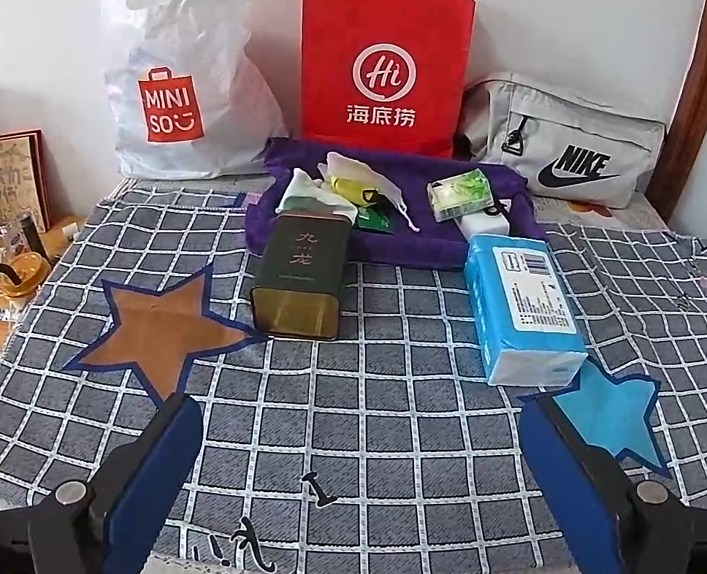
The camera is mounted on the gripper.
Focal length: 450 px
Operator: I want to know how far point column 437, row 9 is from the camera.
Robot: about 49.4cm
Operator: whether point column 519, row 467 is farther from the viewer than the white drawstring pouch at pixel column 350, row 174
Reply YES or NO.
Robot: NO
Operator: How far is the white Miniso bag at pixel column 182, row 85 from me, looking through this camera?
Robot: about 47.8cm
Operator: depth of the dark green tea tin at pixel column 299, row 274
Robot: about 39.1cm
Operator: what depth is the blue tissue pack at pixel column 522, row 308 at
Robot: about 38.4cm
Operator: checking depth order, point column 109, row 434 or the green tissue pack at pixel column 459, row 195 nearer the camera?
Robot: point column 109, row 434
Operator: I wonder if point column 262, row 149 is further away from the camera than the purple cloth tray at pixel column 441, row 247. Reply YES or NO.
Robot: YES
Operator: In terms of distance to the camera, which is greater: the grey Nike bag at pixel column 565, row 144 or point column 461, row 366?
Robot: the grey Nike bag at pixel column 565, row 144
